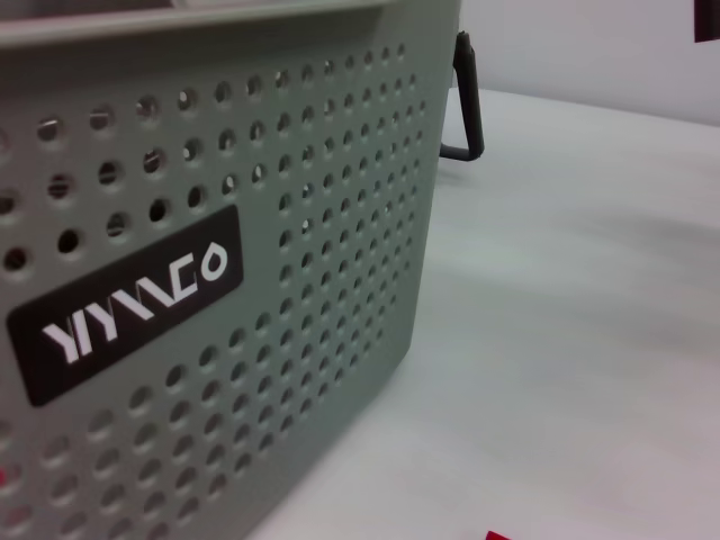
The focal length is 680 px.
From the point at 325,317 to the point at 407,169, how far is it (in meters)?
0.06

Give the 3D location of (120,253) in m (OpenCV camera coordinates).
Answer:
(-0.044, -0.004, 0.131)

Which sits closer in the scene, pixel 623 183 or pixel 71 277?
pixel 71 277

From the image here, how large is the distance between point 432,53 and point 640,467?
0.549ft

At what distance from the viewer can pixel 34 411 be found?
0.412 feet

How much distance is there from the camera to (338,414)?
0.24m

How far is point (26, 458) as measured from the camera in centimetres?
12.7

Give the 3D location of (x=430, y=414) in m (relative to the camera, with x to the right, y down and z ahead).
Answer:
(0.031, 0.056, 0.276)

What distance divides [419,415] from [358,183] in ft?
0.37

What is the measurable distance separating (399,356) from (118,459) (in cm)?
15.7

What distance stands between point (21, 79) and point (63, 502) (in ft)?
0.27

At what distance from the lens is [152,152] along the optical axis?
0.13 m

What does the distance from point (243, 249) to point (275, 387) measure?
5.0 centimetres

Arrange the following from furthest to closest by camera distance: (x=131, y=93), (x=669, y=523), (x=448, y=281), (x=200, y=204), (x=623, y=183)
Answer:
(x=623, y=183)
(x=448, y=281)
(x=669, y=523)
(x=200, y=204)
(x=131, y=93)

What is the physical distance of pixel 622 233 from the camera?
45.6cm

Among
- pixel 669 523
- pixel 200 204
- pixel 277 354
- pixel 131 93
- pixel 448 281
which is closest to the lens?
pixel 131 93

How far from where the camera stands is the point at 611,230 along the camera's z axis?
0.46 m

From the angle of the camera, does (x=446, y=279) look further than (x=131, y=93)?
Yes

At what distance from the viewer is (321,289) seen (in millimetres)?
202

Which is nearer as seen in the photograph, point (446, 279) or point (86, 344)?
point (86, 344)

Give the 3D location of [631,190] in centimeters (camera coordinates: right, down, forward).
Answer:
(21.6, -6.5, 53.5)

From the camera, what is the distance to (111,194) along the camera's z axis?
0.412 feet

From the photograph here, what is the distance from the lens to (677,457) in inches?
10.30
